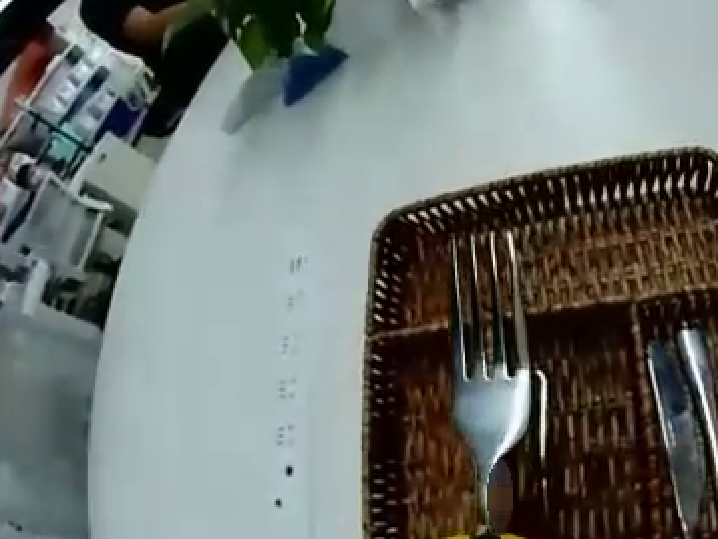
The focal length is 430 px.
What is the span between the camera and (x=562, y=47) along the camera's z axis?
1.223 feet

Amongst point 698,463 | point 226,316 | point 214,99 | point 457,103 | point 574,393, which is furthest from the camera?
point 214,99

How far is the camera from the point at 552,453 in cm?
21.6

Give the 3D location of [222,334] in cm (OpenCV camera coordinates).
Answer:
(-16.2, 6.9, 47.2)

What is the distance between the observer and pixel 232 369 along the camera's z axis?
438mm

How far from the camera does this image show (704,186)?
213 mm

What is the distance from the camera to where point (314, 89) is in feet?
2.006

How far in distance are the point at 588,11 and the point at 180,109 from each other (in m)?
1.364

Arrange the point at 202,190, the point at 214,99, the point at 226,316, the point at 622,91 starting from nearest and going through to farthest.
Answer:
the point at 622,91 → the point at 226,316 → the point at 202,190 → the point at 214,99

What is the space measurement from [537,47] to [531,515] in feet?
1.464

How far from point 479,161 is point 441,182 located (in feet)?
0.126

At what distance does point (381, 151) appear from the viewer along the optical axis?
17.40 inches

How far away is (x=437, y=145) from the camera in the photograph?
15.64 inches

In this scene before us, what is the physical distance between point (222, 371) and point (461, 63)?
1.419 ft

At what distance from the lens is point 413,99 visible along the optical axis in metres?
0.457

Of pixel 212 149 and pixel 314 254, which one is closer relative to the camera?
pixel 314 254

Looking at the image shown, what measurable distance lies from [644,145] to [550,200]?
0.105 m

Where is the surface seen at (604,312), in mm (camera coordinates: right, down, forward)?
(132, 22, 202)

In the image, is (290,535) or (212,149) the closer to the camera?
(290,535)

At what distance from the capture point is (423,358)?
0.290 meters

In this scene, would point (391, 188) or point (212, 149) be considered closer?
point (391, 188)

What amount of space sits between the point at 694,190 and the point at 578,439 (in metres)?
0.191

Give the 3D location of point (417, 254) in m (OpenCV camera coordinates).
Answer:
(0.046, -0.012, 0.334)
